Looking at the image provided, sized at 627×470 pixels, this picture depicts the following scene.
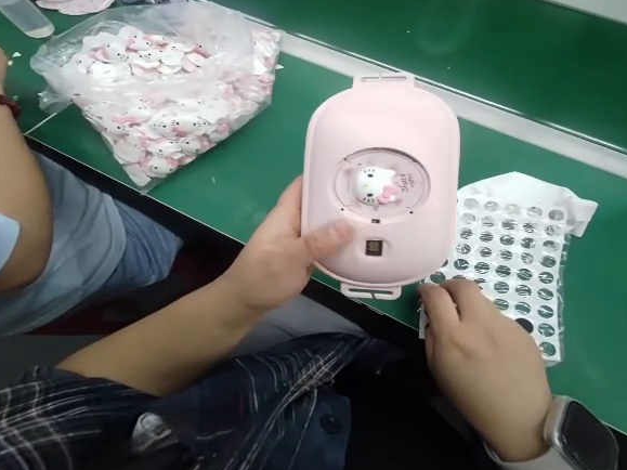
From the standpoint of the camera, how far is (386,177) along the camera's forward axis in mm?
198

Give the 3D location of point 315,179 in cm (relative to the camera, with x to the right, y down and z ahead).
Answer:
(0.1, -4.8, 21.3)

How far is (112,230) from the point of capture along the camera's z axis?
46.4 cm

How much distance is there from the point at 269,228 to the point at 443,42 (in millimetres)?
704

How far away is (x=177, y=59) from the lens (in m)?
0.356

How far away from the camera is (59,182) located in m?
0.430

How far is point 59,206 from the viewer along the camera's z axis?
0.411 m

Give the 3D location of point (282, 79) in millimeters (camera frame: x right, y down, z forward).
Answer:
(-39, -258, 389)

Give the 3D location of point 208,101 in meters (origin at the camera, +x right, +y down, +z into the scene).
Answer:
(-0.105, -0.177, 0.313)

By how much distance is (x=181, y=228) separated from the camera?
0.535 meters

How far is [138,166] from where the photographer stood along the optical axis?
329mm

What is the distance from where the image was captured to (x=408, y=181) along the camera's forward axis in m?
0.199

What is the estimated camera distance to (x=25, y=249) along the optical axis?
28.7 cm
